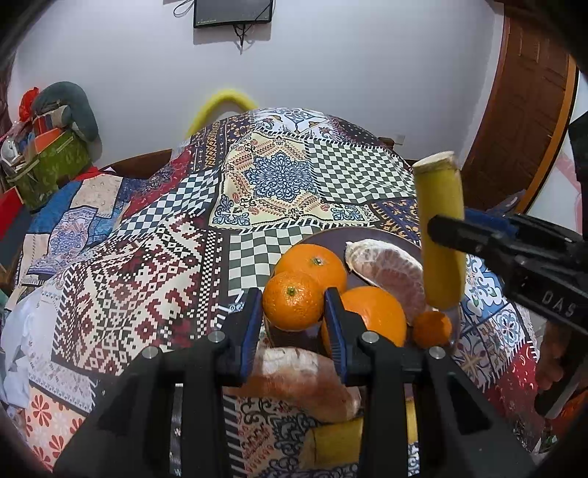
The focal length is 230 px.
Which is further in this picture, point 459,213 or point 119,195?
point 119,195

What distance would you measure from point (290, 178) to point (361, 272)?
0.707 feet

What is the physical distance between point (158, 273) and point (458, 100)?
2.20 m

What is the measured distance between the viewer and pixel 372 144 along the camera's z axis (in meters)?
0.51

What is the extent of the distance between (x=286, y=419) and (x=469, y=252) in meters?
0.17

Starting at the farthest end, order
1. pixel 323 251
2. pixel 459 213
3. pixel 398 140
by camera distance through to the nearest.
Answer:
pixel 398 140 > pixel 323 251 > pixel 459 213

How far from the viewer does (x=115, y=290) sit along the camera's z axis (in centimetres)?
16.8

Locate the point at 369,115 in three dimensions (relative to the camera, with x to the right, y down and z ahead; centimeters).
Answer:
(51.4, -83.6, 133.4)

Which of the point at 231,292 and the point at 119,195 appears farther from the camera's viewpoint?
the point at 119,195

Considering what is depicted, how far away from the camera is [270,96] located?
1.13 m

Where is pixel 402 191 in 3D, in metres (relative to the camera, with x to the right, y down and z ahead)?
(0.206, -0.088, 0.391)

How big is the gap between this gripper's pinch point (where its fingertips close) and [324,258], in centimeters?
6.4

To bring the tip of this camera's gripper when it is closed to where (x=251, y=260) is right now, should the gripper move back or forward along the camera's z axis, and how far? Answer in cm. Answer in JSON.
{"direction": "forward", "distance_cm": 10.5}

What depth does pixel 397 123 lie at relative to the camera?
4.625 feet

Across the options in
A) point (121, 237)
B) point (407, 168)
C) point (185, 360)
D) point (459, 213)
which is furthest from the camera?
point (407, 168)

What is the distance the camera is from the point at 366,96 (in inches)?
47.95

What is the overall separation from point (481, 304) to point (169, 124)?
59.68 inches

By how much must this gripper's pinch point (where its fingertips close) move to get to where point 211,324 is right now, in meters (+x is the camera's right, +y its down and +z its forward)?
(-0.069, 0.038, 0.041)

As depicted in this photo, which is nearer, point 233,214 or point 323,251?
point 323,251

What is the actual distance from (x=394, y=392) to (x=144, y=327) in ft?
0.61

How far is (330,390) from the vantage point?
0.394 ft

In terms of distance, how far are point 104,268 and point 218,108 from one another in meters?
1.20

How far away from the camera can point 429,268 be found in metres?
0.14

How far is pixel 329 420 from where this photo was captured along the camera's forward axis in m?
0.12

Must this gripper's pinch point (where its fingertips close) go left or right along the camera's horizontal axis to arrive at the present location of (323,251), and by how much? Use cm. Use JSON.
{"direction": "right", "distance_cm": 2.5}

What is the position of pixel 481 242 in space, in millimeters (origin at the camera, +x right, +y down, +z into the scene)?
(102, 3, 93)

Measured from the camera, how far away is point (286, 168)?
1.298 feet
